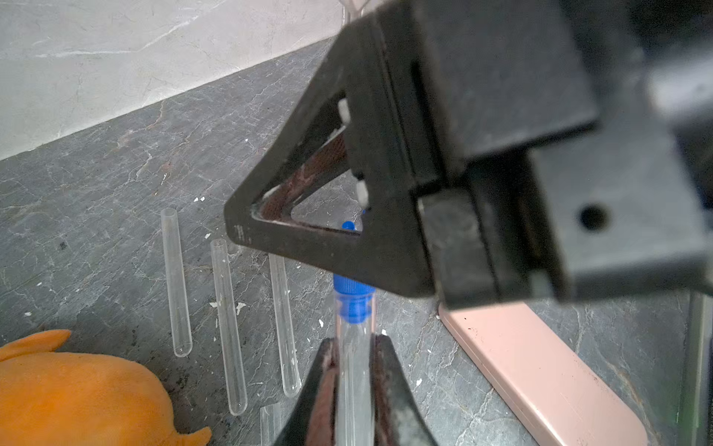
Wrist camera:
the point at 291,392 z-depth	21.6 cm.
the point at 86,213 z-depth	28.2 cm.
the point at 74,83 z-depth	32.8 cm.
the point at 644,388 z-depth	24.2 cm.
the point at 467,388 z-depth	22.9 cm.
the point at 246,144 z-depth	36.0 cm.
